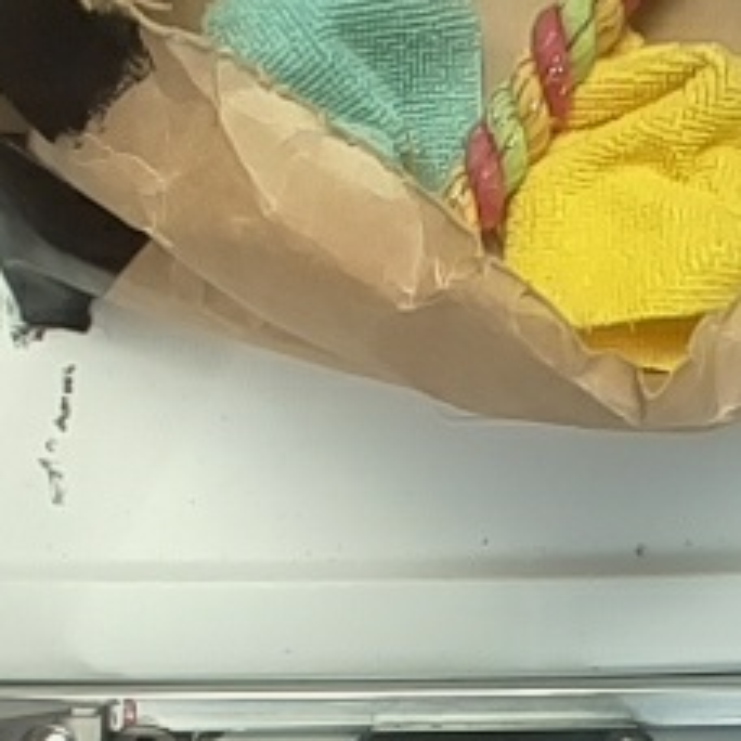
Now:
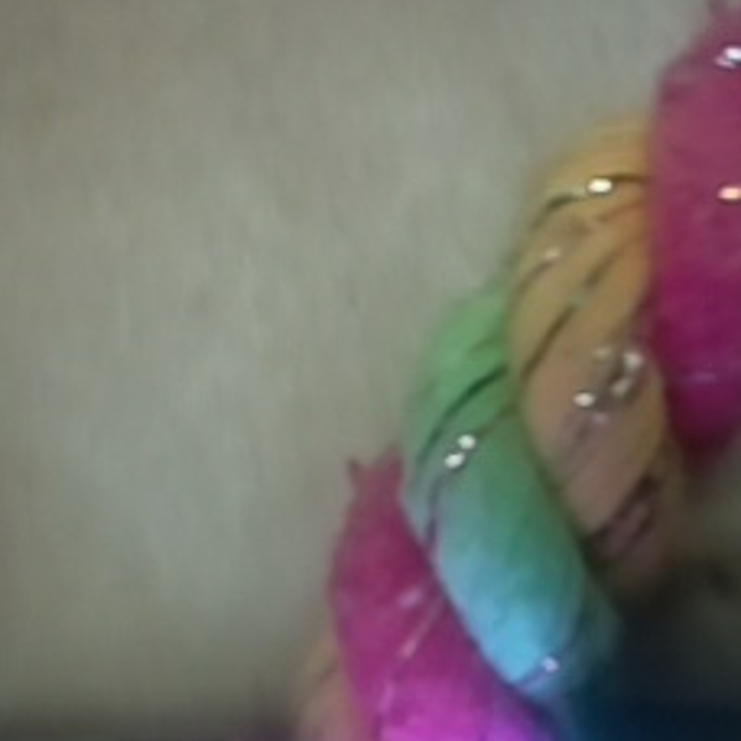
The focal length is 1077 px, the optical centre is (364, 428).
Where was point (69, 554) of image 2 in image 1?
out of view
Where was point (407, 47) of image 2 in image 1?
out of view
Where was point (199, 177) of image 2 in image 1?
out of view
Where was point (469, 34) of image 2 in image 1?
out of view
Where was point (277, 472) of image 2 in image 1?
out of view
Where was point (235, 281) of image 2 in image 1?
out of view
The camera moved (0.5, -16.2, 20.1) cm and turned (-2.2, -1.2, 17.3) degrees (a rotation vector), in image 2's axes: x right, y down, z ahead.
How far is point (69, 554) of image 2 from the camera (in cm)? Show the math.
In image 1: out of view, so can't triangulate
Estimated depth ≈ 7.4 cm
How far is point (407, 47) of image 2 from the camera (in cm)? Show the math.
In image 1: out of view, so can't triangulate
Estimated depth ≈ 7.2 cm
